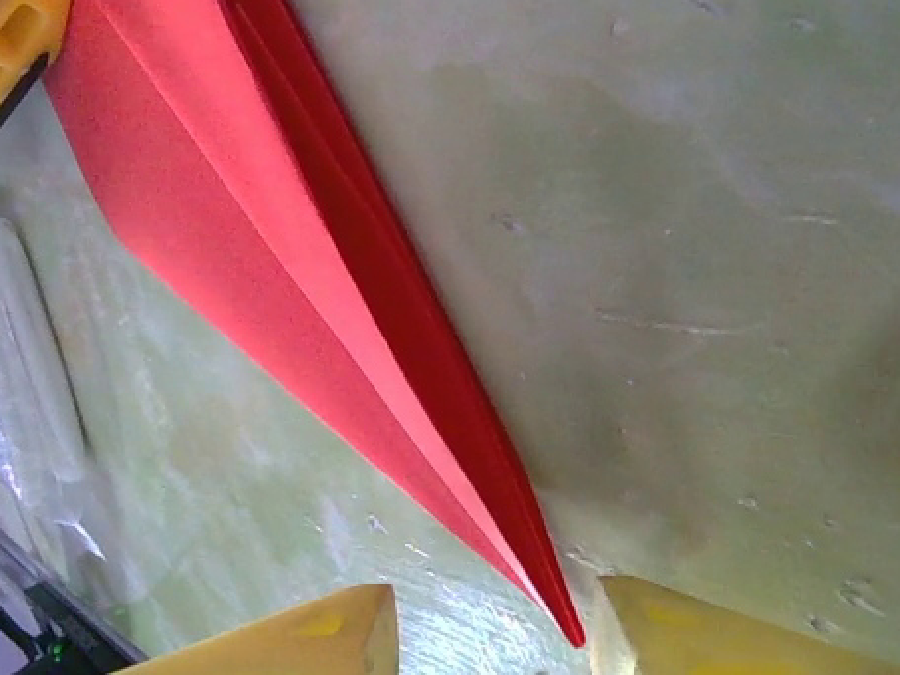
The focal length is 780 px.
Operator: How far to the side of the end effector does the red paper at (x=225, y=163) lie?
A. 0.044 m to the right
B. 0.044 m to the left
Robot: B.
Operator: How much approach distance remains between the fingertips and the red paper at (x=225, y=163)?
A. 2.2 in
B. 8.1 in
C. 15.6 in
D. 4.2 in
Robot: A.
